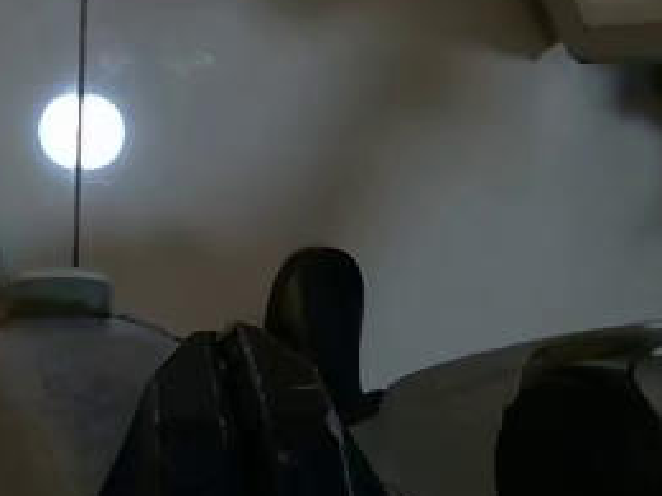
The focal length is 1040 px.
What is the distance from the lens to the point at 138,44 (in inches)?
25.35

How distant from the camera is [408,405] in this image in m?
0.548

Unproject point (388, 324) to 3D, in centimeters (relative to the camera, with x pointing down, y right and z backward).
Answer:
(5.6, 3.9, -76.8)

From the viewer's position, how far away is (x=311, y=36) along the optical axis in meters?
0.703

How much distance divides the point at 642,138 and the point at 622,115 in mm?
29

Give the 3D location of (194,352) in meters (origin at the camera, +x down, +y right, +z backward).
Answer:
(0.010, -0.013, -0.100)

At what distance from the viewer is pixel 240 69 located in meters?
0.681

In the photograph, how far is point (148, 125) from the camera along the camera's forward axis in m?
0.656

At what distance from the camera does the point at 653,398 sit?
399 millimetres

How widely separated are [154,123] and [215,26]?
74mm

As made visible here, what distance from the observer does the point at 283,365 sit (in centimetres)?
9.4

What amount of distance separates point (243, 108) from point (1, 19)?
0.169 metres

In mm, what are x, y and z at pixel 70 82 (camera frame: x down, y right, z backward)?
(-102, -161, -626)

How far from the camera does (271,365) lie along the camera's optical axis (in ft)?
0.307

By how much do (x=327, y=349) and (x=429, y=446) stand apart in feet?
0.650

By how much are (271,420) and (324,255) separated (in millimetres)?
636

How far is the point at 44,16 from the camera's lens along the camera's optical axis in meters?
0.611
